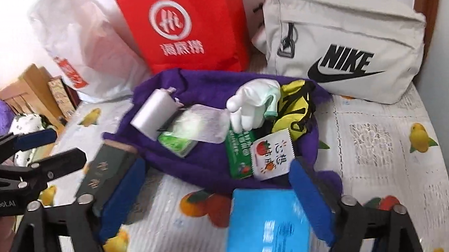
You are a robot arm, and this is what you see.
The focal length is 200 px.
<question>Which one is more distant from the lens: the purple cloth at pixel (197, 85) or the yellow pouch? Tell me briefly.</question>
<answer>I think the purple cloth.</answer>
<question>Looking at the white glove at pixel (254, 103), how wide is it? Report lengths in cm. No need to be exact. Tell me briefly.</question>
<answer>Best guess: 8 centimeters.</answer>
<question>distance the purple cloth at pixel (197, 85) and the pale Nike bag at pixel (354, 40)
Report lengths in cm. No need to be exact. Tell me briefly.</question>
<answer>Roughly 32 centimeters.</answer>
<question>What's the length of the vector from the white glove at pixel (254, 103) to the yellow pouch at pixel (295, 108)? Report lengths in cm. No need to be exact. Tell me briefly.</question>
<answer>Estimated: 6 centimeters.</answer>
